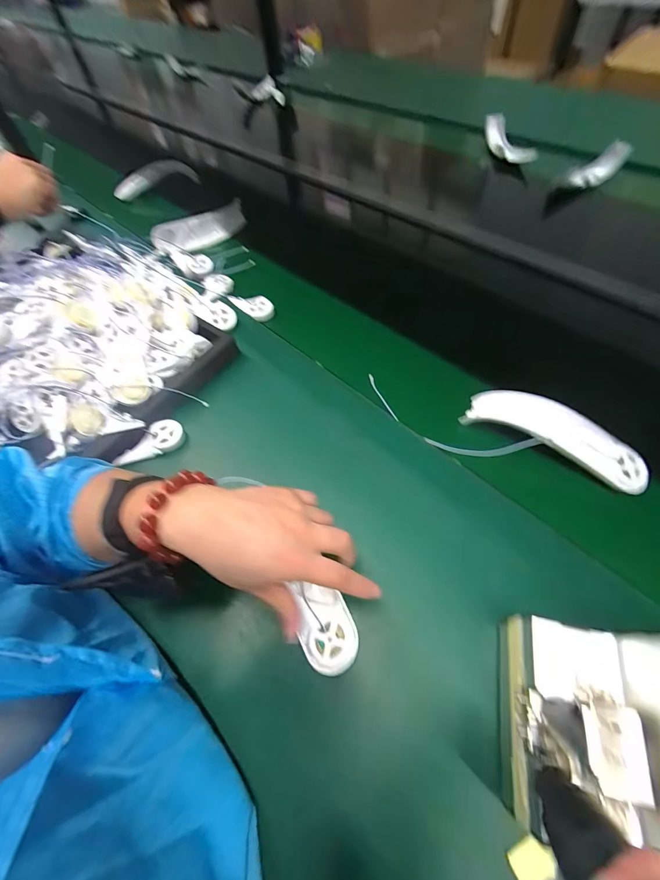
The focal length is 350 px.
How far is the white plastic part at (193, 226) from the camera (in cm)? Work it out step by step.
Endpoints: (153, 245), (243, 215)
True span ≈ 20.3 cm
Span in the image = √((243 − 153)² + (245 − 215)²) = 95 px
Distance from the camera = focal length × true span / span in the image = 350 × 20.3 / 95 = 74.8 cm
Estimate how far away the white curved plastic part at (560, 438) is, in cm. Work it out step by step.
Endpoints: (472, 397), (649, 473)
True span ≈ 22.5 cm
Span in the image = √((649 − 472)² + (473 − 397)²) = 193 px
Distance from the camera = focal length × true span / span in the image = 350 × 22.5 / 193 = 40.8 cm
